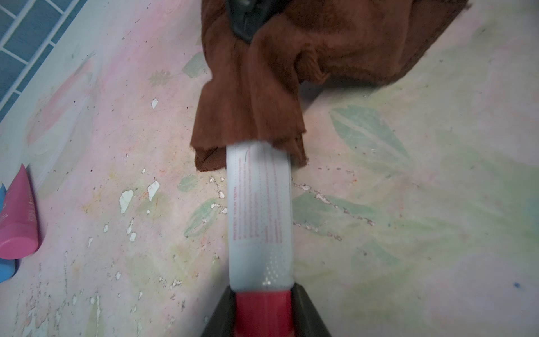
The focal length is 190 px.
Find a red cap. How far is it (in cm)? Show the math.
Location: (264, 318)
Opposite edges: (235, 313), (292, 313)
Span in the image = 292 - 235 = 57 px
Physical span ~ 2.3 cm
Depth = focal length * physical span / span in the image = 190 * 2.3 / 57 = 7.7 cm
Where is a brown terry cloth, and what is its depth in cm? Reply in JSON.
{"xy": [365, 40], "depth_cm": 8.9}
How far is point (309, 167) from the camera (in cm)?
11.9
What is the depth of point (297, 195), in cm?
11.7
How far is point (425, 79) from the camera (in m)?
0.108
